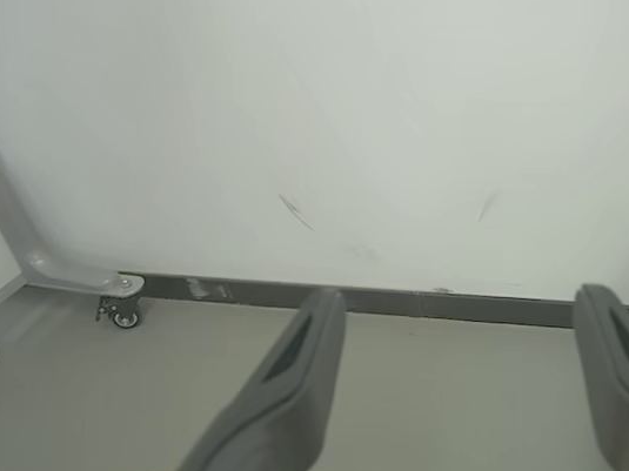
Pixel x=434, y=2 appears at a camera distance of 0.570 meters.
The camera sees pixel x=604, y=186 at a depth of 0.599 meters.
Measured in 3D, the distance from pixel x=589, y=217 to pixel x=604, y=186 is 0.045 meters.
